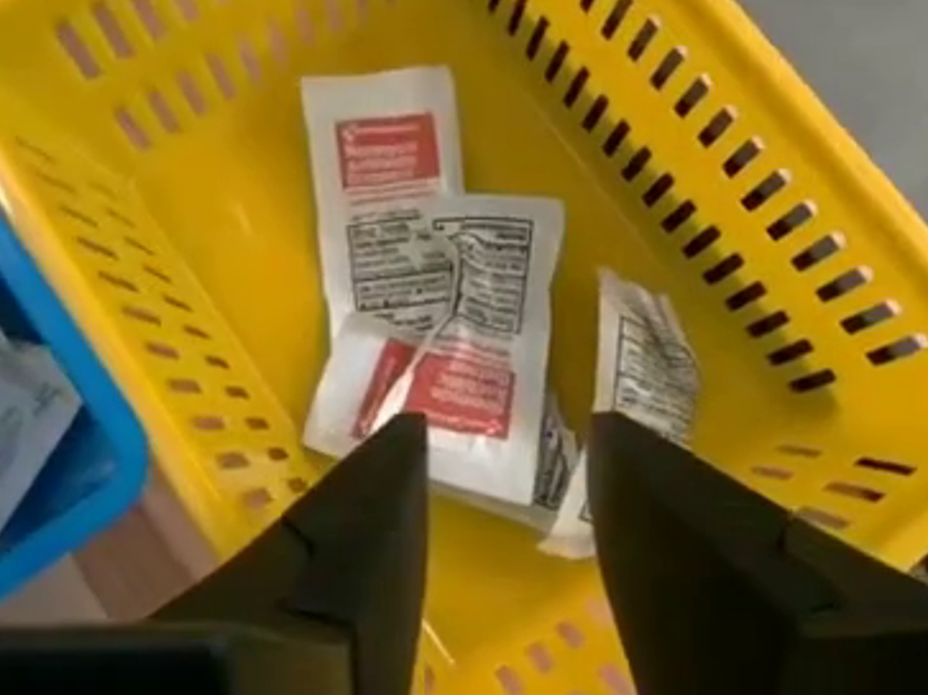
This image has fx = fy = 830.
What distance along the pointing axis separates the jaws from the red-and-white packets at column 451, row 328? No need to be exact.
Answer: 6 cm.
